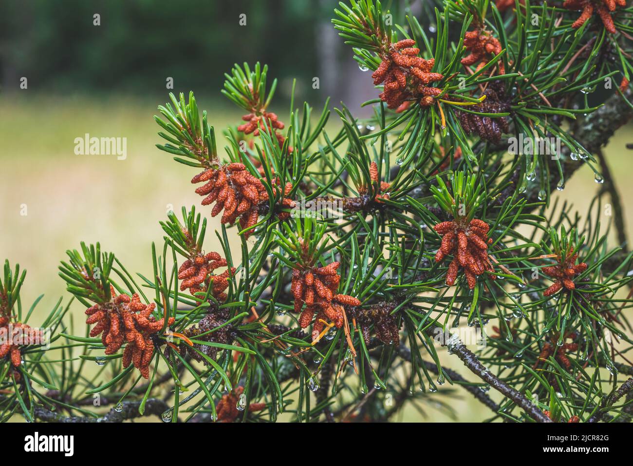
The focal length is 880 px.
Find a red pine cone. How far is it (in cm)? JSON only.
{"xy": [235, 193], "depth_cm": 35.4}
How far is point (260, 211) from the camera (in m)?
0.368
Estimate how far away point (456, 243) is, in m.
0.343
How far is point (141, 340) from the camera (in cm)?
33.5
